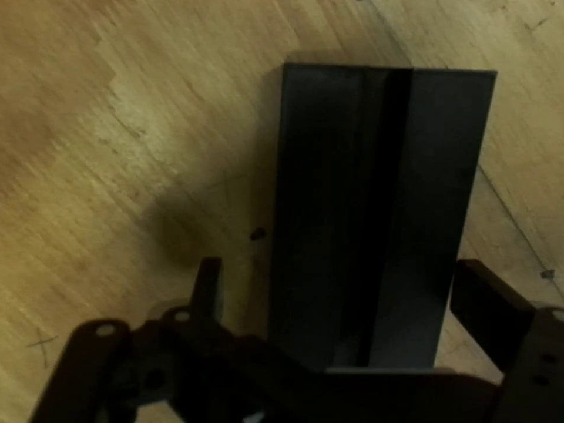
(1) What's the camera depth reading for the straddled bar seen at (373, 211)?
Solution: The depth is 0.148 meters.
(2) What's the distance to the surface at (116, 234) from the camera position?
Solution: 0.157 meters.
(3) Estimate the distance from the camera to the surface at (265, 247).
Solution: Estimated at 0.162 meters.
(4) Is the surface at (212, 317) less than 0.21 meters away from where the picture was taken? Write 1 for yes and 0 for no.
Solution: 1
